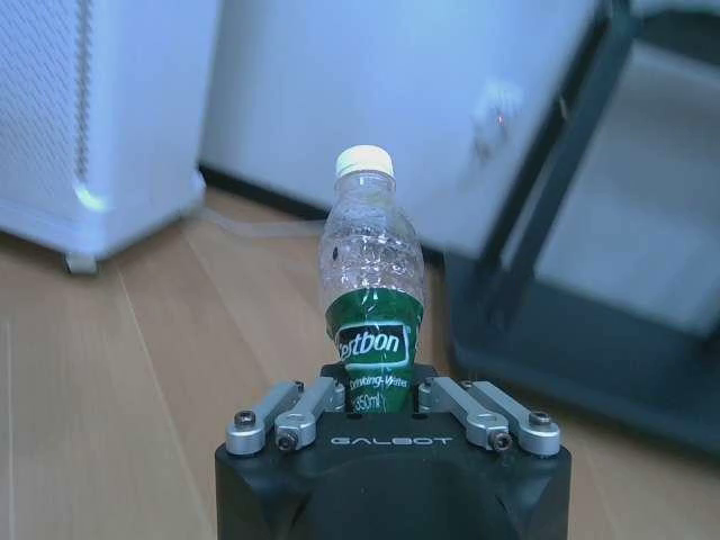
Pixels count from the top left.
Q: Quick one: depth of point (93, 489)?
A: 40.1 cm
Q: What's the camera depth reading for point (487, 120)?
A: 90.8 cm
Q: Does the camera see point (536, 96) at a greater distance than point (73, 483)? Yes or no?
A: yes
